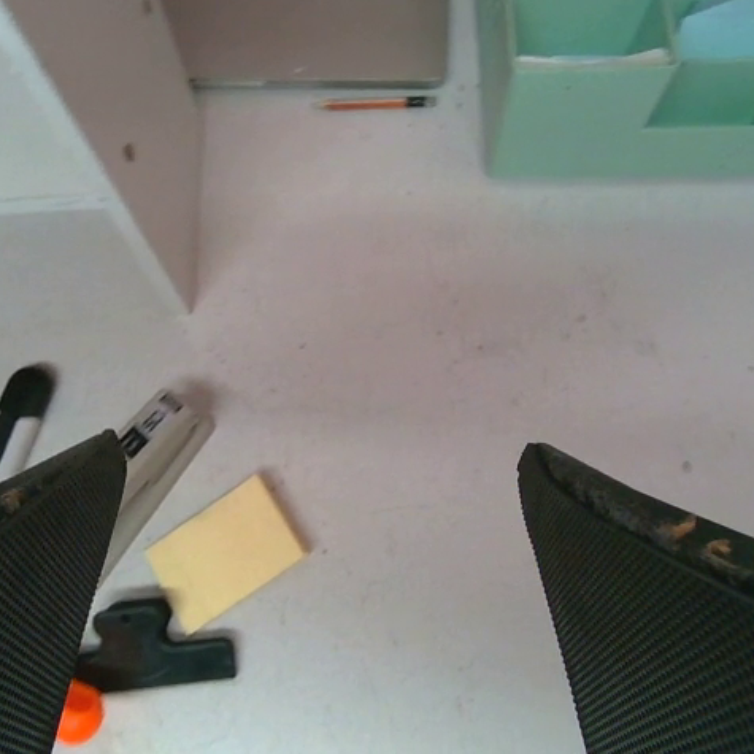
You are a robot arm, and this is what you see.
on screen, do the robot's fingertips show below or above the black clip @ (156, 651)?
In the shot, the robot's fingertips are above the black clip @ (156, 651).
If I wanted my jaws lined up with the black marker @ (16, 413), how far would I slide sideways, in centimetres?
18.2 centimetres to the left to line up with the black marker @ (16, 413).
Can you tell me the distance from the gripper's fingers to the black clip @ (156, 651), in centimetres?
Approximately 22.2 centimetres.
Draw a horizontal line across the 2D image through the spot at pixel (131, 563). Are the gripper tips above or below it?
The gripper tips appear above the spot at pixel (131, 563) in the 2D image.
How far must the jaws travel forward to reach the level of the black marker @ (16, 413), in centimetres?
About 13.4 centimetres.
